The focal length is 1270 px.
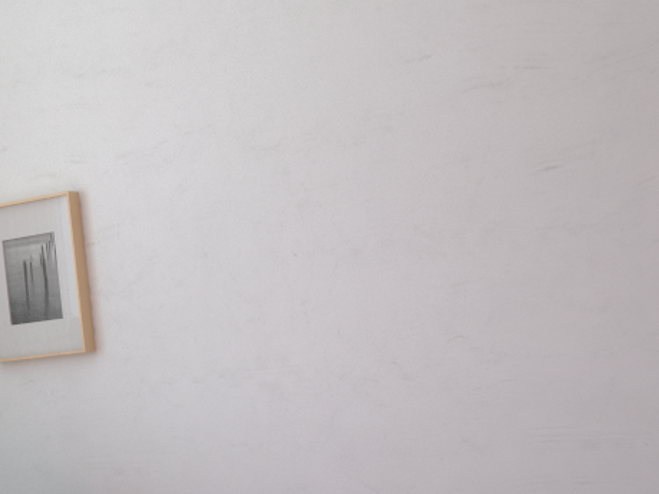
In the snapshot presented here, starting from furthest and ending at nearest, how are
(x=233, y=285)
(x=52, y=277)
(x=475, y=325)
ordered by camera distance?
(x=52, y=277)
(x=233, y=285)
(x=475, y=325)

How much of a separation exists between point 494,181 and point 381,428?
0.78m

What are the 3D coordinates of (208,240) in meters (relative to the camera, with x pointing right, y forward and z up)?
(-0.37, 3.95, 0.02)

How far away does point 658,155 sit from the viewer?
3.24m

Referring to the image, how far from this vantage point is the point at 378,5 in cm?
365

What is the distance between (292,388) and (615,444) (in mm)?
1003

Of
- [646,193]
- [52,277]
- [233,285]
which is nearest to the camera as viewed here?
[646,193]

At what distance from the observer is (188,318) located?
3.99 metres

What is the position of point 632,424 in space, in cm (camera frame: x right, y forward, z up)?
(79, 327, -46)

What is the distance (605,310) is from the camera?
3307 millimetres

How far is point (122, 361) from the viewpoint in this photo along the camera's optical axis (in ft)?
13.5

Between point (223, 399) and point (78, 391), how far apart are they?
0.58 m

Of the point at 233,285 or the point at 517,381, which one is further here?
the point at 233,285

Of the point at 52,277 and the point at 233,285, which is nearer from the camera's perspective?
the point at 233,285

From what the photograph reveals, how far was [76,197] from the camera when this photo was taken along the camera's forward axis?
420cm

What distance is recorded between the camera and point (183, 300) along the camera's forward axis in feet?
13.1

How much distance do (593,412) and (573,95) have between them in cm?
84

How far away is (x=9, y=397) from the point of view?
172 inches

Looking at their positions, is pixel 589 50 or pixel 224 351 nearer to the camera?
pixel 589 50

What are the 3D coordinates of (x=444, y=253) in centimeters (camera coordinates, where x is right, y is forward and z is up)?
(32, 354, -2)

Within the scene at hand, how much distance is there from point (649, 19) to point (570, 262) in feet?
2.15

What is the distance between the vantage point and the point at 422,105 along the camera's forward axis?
3.58m

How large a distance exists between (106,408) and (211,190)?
0.81 m
